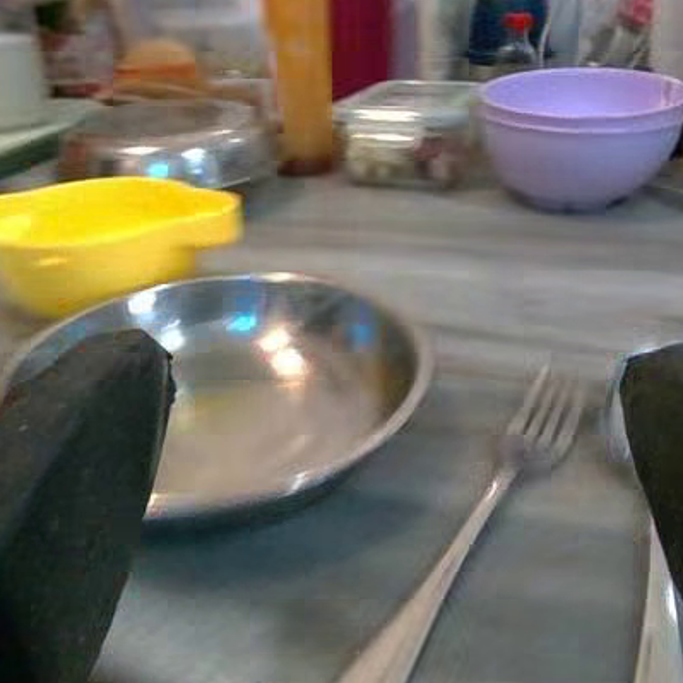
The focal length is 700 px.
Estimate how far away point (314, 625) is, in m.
0.189
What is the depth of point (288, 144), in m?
0.566
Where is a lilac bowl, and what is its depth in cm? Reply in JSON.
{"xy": [584, 137], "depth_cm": 42.9}
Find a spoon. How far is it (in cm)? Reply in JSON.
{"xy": [649, 625], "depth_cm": 18.4}
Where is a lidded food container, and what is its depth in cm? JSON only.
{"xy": [411, 125], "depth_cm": 50.3}
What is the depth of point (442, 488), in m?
0.234
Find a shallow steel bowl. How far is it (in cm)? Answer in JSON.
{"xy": [240, 377], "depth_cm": 29.0}
